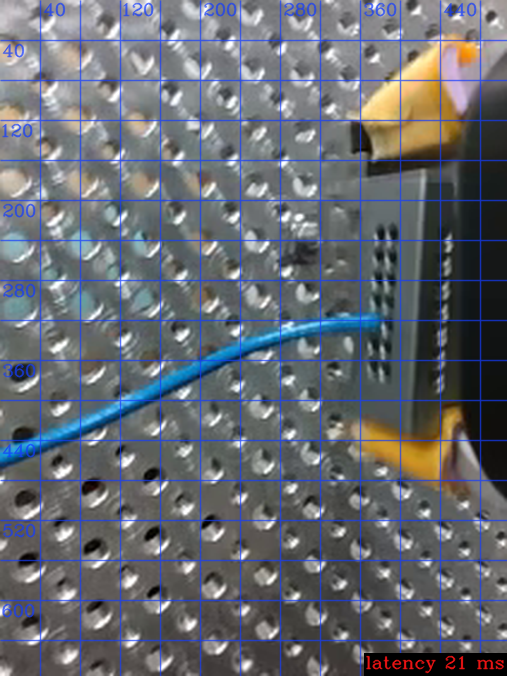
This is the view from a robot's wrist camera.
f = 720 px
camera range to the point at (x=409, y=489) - 30 cm
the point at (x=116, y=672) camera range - 25 cm
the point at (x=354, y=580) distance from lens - 29 cm
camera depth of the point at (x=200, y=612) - 26 cm
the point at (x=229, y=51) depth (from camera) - 25 cm
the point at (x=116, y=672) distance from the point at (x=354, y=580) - 9 cm
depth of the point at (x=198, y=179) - 25 cm
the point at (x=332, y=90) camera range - 27 cm
